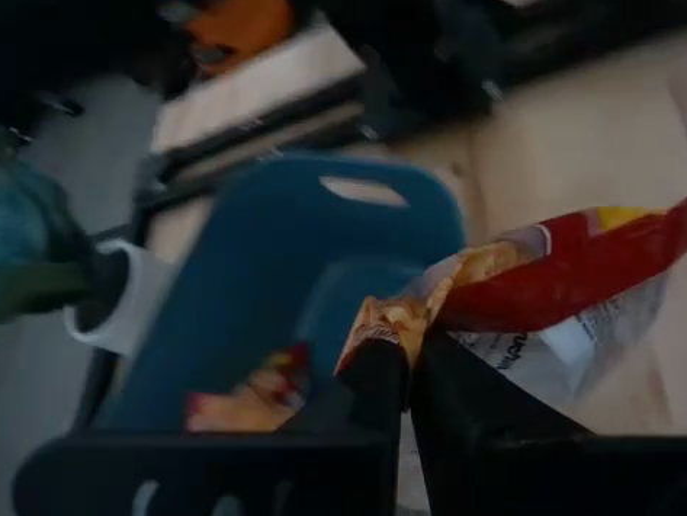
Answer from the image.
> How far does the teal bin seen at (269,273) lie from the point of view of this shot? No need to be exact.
roughly 15 inches
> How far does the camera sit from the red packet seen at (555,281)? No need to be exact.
roughly 4 inches
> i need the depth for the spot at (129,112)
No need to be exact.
roughly 106 inches
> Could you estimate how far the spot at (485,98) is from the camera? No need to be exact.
roughly 14 inches
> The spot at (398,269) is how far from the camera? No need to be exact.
roughly 13 inches
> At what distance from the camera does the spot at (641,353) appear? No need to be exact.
roughly 10 inches
